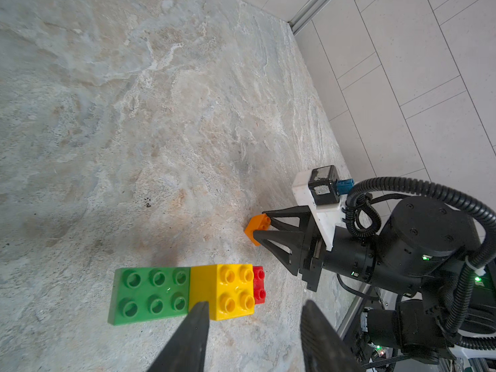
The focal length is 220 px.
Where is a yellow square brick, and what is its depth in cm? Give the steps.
Pixel: (221, 285)
Edge pixels: (189, 292), (253, 292)
Apparent size = 253 - 189 = 64 px
Physical size: about 4.5 cm
Distance from the camera = focal length * physical size / apparent size = 220 * 4.5 / 64 = 15.5 cm
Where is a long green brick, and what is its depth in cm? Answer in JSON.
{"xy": [150, 293], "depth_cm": 14.6}
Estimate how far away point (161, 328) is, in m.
0.23
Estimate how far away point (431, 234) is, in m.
0.20
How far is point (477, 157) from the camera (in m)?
0.54
